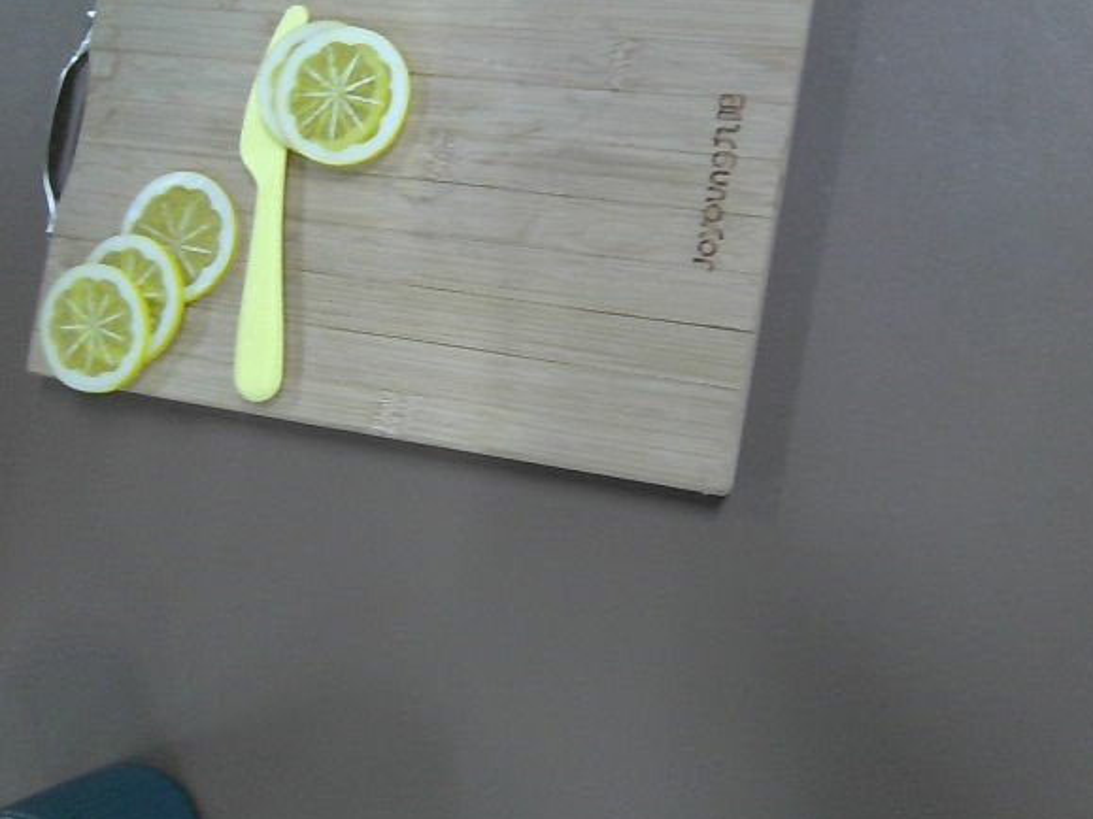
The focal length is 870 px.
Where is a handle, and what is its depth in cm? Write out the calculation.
Pixel: (261, 310)
Edges: (258, 401), (260, 187)
Size in the image = sqrt((260 - 258)^2 + (401 - 187)^2) = 214 px
Actual size ≈ 9.2 cm
Depth = focal length * actual size / size in the image = 870 * 9.2 / 214 = 37.4 cm
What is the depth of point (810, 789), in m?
0.335
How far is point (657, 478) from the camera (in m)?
0.340
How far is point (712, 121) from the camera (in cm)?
34.2
